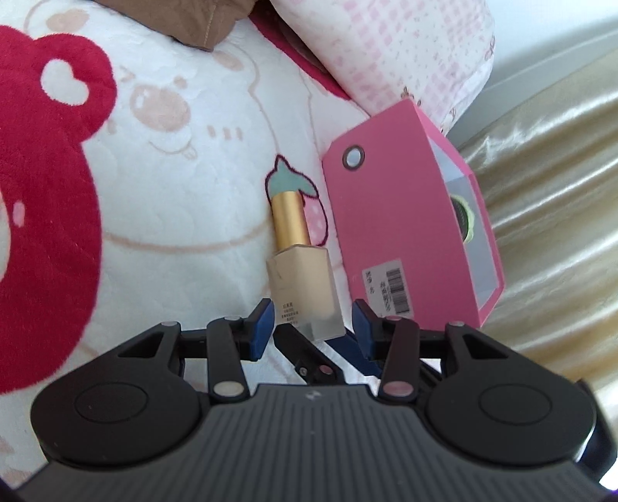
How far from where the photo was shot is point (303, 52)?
30.4 centimetres

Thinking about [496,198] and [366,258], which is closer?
[366,258]

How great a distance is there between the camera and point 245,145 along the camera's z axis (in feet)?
0.694

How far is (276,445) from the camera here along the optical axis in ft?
0.143

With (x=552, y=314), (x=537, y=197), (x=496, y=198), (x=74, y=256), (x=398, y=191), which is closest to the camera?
(x=74, y=256)

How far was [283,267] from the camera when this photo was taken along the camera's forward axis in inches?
7.19

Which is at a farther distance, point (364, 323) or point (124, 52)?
point (124, 52)

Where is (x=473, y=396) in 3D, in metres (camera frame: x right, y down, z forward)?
(0.038, 0.037, 0.052)

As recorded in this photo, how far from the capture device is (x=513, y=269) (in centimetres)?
66.7

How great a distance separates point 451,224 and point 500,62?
0.895 meters

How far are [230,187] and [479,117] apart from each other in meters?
0.994

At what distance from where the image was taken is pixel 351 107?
378mm

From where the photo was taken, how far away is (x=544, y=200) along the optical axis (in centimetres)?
59.8

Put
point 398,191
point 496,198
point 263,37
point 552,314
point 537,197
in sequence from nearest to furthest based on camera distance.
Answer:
point 398,191 → point 263,37 → point 552,314 → point 537,197 → point 496,198

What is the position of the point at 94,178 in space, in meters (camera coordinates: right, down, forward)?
(-0.115, -0.031, 0.118)

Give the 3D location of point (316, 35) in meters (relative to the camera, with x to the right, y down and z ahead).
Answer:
(0.006, -0.221, 0.259)

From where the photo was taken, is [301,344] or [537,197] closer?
[301,344]

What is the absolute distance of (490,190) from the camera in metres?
0.741

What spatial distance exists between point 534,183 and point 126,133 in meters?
0.901

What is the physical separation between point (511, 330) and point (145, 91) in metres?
0.892

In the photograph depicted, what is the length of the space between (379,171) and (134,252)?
0.199 meters

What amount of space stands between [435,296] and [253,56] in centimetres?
27.6

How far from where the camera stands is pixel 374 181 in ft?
0.805
